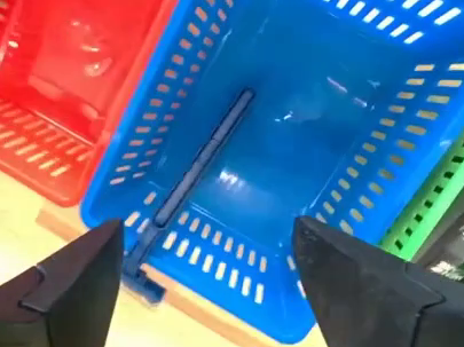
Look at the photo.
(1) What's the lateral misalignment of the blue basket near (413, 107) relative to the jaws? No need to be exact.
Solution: 9 centimetres to the right.
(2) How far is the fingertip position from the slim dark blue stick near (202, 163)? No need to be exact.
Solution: 7 centimetres.
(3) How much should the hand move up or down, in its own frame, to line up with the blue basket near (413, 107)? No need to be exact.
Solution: 3 centimetres up.
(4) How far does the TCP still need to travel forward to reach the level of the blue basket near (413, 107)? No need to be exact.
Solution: 7 centimetres.
